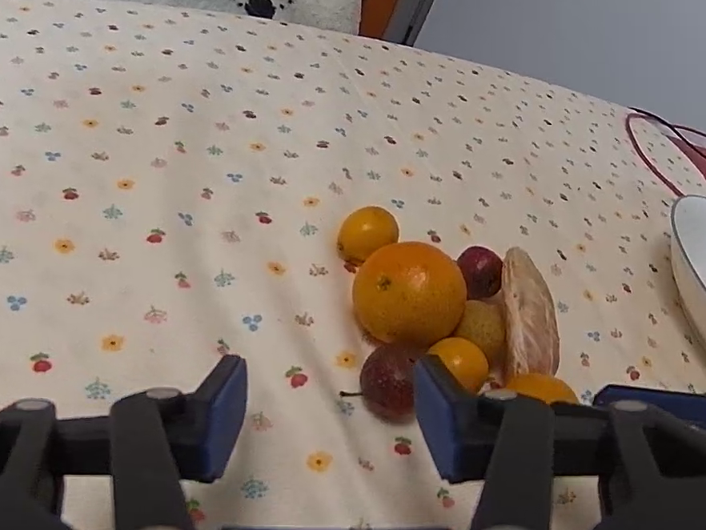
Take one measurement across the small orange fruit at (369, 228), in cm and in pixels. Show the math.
Actual size ≈ 2.8 cm
Opposite edges: (338, 248), (393, 215)
Size in the image = √((393 − 338)² + (248 − 215)²) = 64 px
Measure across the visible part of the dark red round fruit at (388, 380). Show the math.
Actual size ≈ 2.7 cm
Opposite edges: (382, 418), (395, 344)
Size in the image = √((395 − 382)² + (418 − 344)²) = 75 px
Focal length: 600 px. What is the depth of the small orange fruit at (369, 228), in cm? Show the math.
Depth = focal length × actual size / size in the image = 600 × 2.8 / 64 = 26.2 cm
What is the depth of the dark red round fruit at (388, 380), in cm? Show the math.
Depth = focal length × actual size / size in the image = 600 × 2.7 / 75 = 21.6 cm
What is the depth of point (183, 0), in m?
0.648
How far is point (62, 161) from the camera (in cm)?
24.7
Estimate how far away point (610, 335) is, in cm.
28.6
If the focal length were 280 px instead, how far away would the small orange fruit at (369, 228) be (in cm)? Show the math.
Depth = focal length × actual size / size in the image = 280 × 2.8 / 64 = 12.2 cm
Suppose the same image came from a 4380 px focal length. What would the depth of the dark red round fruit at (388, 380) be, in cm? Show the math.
Depth = focal length × actual size / size in the image = 4380 × 2.7 / 75 = 157.7 cm
